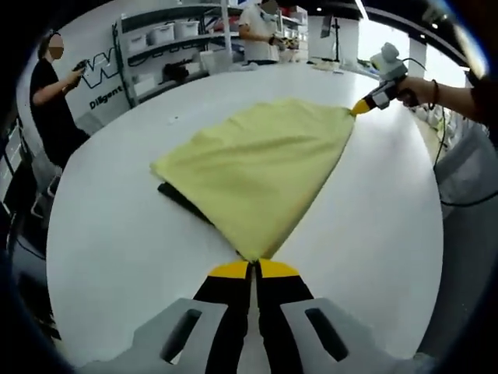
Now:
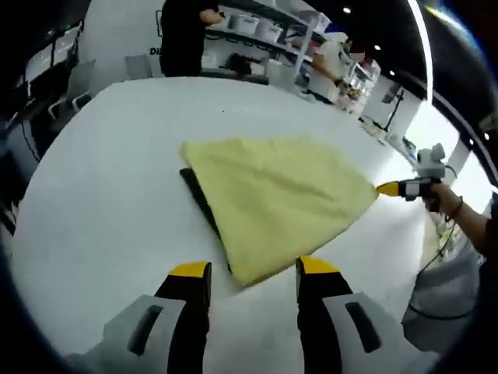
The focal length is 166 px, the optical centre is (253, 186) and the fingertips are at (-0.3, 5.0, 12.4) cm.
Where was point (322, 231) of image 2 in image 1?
[316, 169]
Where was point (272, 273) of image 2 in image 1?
[283, 237]
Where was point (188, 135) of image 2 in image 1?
[154, 154]
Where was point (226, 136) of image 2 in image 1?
[188, 137]
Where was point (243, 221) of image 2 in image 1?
[232, 201]
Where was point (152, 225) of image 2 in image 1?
[154, 249]
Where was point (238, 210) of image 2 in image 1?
[223, 193]
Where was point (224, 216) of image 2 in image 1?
[212, 205]
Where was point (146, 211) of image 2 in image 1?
[144, 240]
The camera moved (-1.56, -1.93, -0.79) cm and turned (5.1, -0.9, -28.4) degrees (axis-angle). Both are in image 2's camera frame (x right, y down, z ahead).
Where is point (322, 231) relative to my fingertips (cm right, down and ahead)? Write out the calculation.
Match in image 1: (316, 169)
Lens distortion: too large to triangulate
Depth ≈ 19.8 cm
Right of the camera ≈ 9.1 cm
Down from the camera ≈ 5.8 cm
Offset = (right, down, depth) - fingertips = (9.1, 5.8, 19.8) - (-0.3, 5.0, 12.4) = (9.4, 0.8, 7.4) cm
Between the fingers? no
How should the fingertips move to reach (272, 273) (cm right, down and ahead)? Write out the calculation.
Match in image 1: (283, 237)
Lens distortion: too large to triangulate
Depth ≈ 14.6 cm
Right of the camera ≈ 1.9 cm
Down from the camera ≈ 8.4 cm
Offset = (right, down, depth) - fingertips = (1.9, 8.4, 14.6) - (-0.3, 5.0, 12.4) = (2.2, 3.4, 2.2) cm
Between the fingers? no
